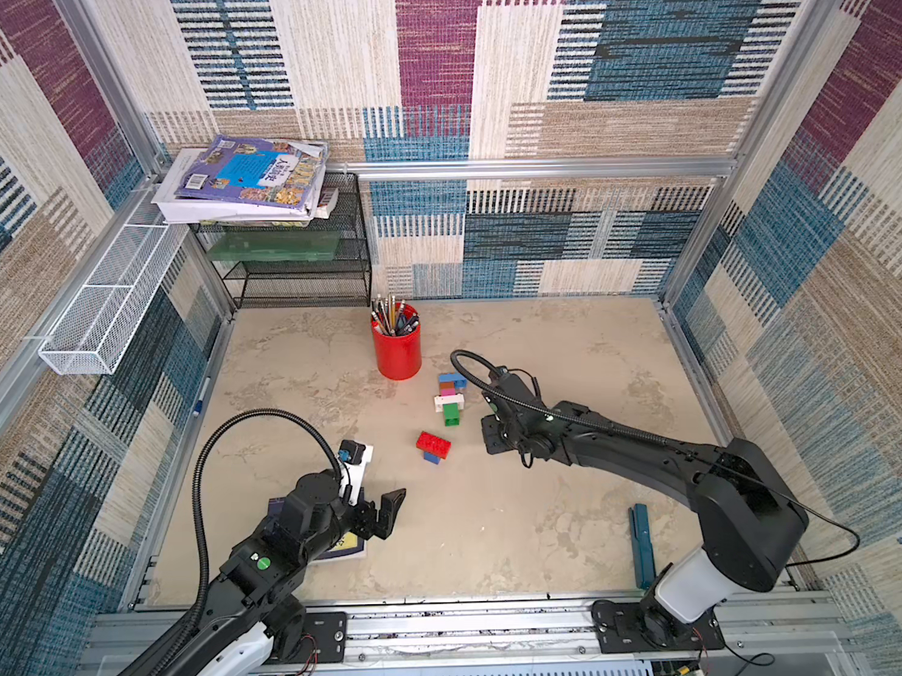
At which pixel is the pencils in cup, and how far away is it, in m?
(390, 317), 1.025 m
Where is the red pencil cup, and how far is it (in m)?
(399, 358), 1.031 m
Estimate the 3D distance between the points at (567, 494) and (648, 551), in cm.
16.4
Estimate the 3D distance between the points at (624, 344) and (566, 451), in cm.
62.3
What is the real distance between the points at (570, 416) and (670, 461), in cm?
15.2
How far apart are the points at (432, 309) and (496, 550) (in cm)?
61.4
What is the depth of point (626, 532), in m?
0.861
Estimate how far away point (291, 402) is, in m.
1.052
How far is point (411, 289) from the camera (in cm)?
124.0
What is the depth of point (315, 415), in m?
1.020
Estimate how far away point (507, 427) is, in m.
0.764
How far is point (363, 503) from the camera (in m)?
0.691
